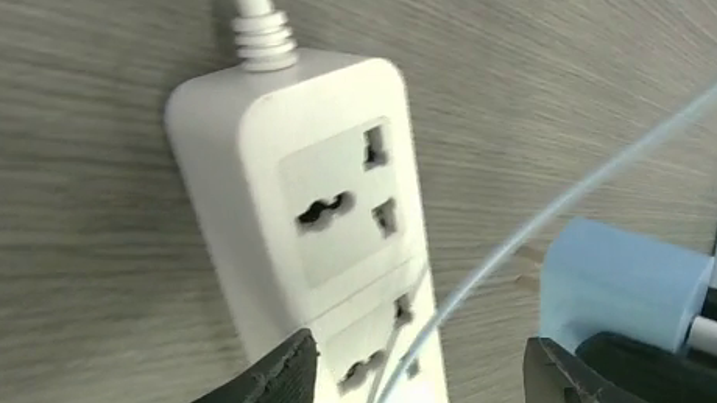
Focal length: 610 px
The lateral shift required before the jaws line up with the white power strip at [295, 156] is 2.7 cm left.
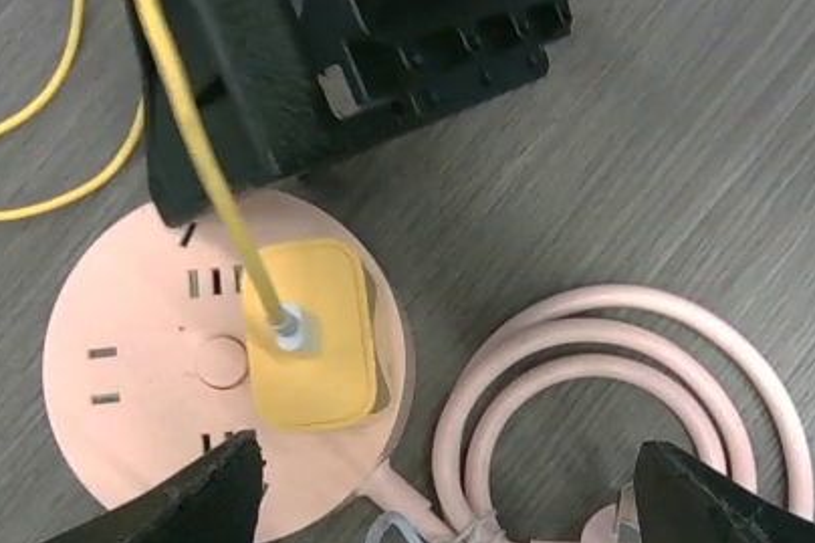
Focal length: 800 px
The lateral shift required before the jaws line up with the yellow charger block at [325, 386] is 2.9 cm left.
